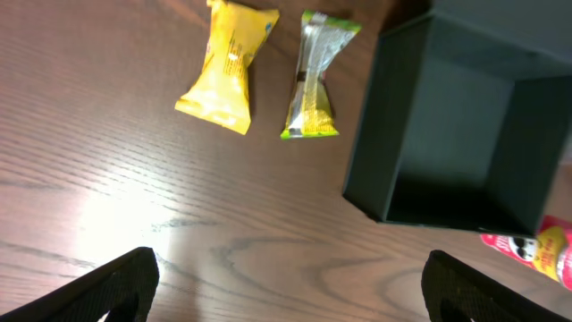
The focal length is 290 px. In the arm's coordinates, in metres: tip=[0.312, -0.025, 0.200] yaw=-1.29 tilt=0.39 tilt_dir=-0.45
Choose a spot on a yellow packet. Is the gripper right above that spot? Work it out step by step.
Yellow packet: at (215, 101)
Going straight down, the gripper lands at: (233, 160)
Offset right in the image ≈ -0.016 m
Offset up in the image ≈ 0.058 m
Image right, in the arm's axes = (cos(yaw), sin(yaw)) = (cos(-1.29), sin(-1.29)) = (0.277, -0.961)
Image up, in the arm's axes = (-sin(yaw), cos(yaw)) = (0.961, 0.277)
Move = offset right × image right + offset up × image up = -0.016 × (0.277, -0.961) + 0.058 × (0.961, 0.277) = (0.051, 0.031) m
New position = tip + move = (0.312, -0.025) + (0.051, 0.031) = (0.363, 0.006) m
Distance to move = √(0.051² + 0.031²) = 0.060 m
Lined up (within 0.02 m)? 0.060 ≥ 0.02, so no
